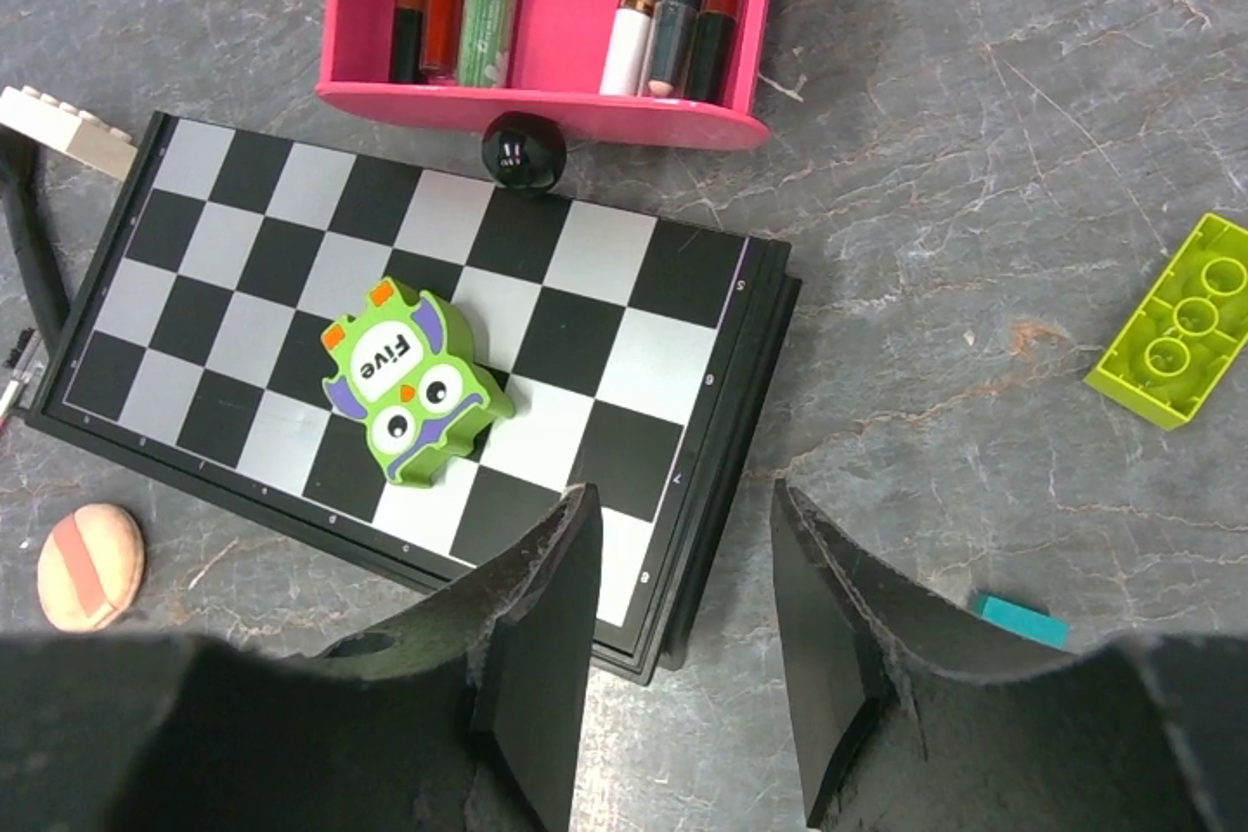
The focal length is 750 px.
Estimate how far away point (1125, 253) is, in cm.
26.8
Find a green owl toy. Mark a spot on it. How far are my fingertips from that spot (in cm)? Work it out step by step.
Where the fingertips would meet: pixel (684, 503), depth ≈ 15.0 cm
Green owl toy: pixel (404, 382), depth ≈ 26.8 cm
Forward = object depth - fingertip depth = 26.8 - 15.0 = 11.8 cm
Right of the fingertips ≈ -10.2 cm
Down from the fingertips ≈ -3.0 cm
Distance = √(forward² + right² + down²) = √(11.8² + (-10.2)² + (-3.0)²) = 15.9 cm
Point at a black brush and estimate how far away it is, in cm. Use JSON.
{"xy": [23, 226], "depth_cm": 40.2}
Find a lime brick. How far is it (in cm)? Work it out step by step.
Pixel: (1195, 318)
Edges: (1150, 289), (1238, 353)
Size in the image = √((1238 - 1150)² + (353 - 289)²) = 109 px
Real size ≈ 3.4 cm
Depth = focal length · real size / size in the image = 750 · 3.4 / 109 = 23.4 cm
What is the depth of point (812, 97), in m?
0.310
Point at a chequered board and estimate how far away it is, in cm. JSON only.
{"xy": [621, 347], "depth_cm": 27.0}
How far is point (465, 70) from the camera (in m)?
0.283
